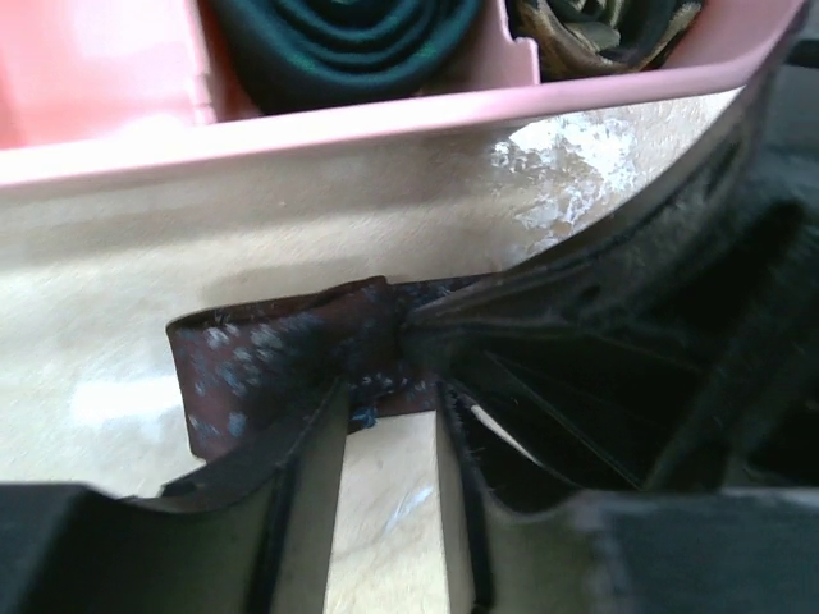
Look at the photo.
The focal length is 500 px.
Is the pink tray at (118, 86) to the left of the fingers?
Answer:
Yes.
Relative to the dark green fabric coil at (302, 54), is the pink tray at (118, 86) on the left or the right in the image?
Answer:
Left.
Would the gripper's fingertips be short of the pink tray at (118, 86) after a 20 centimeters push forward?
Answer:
No.
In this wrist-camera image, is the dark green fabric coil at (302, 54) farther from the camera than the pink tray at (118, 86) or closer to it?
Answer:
Closer.
